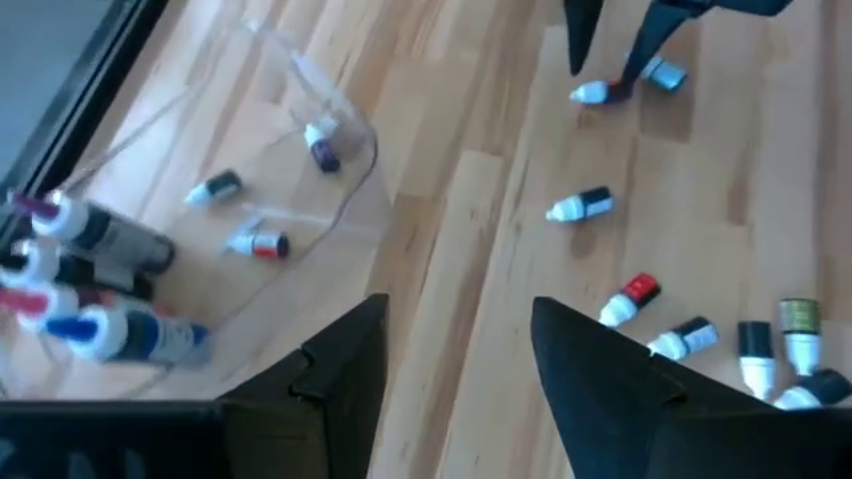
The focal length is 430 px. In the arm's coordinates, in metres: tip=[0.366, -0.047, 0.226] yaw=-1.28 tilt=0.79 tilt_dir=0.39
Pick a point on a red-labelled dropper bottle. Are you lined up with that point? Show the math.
Red-labelled dropper bottle: at (643, 290)
Going straight down, the gripper lands at: (473, 396)
Offset right in the image ≈ 0.119 m
Offset up in the image ≈ 0.065 m
Image right, in the arm's axes = (cos(yaw), sin(yaw)) = (cos(-1.28), sin(-1.28)) = (0.287, -0.958)
Image up, in the arm's axes = (-sin(yaw), cos(yaw)) = (0.958, 0.287)
Move = offset right · image right + offset up · image up = 0.119 · (0.287, -0.958) + 0.065 · (0.958, 0.287) = (0.096, -0.095) m
Goal = tip + move = (0.366, -0.047) + (0.096, -0.095) = (0.462, -0.142) m
Length of the move = √(0.096² + (-0.095)²) = 0.135 m
Lined up (within 0.02 m)? 0.135 ≥ 0.02, so no
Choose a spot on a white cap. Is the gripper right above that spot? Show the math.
White cap: at (590, 95)
Going straight down, the gripper lands at: (473, 396)
Offset right in the image ≈ 0.106 m
Offset up in the image ≈ 0.231 m
Image right, in the arm's axes = (cos(yaw), sin(yaw)) = (cos(-1.28), sin(-1.28)) = (0.287, -0.958)
Image up, in the arm's axes = (-sin(yaw), cos(yaw)) = (0.958, 0.287)
Move = offset right · image right + offset up · image up = 0.106 · (0.287, -0.958) + 0.231 · (0.958, 0.287) = (0.252, -0.035) m
Goal = tip + move = (0.366, -0.047) + (0.252, -0.035) = (0.618, -0.082) m
Length of the move = √(0.252² + (-0.035)²) = 0.254 m
Lined up (within 0.02 m)? 0.254 ≥ 0.02, so no
